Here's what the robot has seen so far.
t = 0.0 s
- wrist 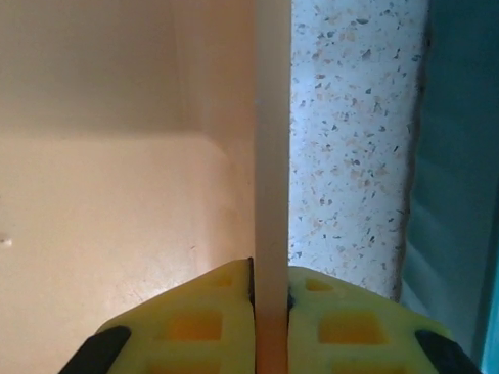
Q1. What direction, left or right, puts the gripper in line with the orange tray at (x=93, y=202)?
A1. left

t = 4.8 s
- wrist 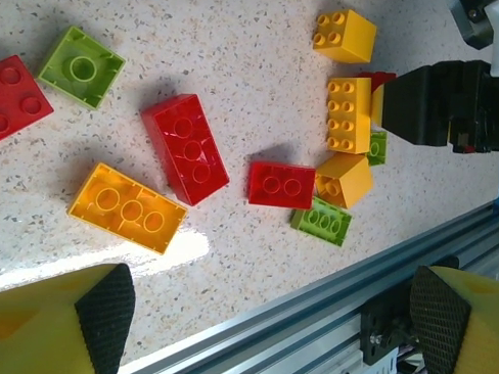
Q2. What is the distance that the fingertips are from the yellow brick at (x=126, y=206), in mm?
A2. ~156 mm

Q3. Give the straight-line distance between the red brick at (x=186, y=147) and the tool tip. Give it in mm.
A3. ~162 mm

